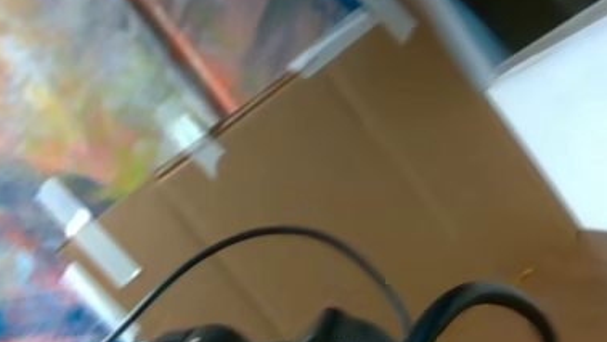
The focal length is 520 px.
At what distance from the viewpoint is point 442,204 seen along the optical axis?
3.296 ft

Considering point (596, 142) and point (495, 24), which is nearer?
point (596, 142)

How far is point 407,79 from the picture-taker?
1020 millimetres

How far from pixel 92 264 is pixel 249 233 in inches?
11.16

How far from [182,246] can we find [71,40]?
418mm

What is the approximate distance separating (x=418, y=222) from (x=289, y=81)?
36.7cm

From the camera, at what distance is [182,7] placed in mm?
1031

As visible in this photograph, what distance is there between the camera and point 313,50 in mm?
1022

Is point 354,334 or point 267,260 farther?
point 267,260

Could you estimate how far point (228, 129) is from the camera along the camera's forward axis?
39.74 inches

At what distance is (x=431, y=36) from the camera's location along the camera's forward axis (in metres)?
1.027

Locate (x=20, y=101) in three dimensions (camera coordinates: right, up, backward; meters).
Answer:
(-0.495, 0.119, -1.013)

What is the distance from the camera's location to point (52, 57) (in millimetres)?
1019

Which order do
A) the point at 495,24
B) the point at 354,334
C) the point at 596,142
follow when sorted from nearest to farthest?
the point at 354,334 → the point at 596,142 → the point at 495,24

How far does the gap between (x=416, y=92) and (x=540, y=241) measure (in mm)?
396

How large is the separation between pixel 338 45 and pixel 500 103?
0.337m

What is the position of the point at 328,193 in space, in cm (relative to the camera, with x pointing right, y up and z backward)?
(5.0, -4.4, -100.5)

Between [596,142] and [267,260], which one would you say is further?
[267,260]

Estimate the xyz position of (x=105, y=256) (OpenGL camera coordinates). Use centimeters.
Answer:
(-35.4, -15.6, -99.3)

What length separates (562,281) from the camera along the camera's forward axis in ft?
2.849

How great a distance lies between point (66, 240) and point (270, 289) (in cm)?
37.4

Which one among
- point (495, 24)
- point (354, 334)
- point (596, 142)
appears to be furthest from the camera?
point (495, 24)

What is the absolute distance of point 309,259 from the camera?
0.994 metres
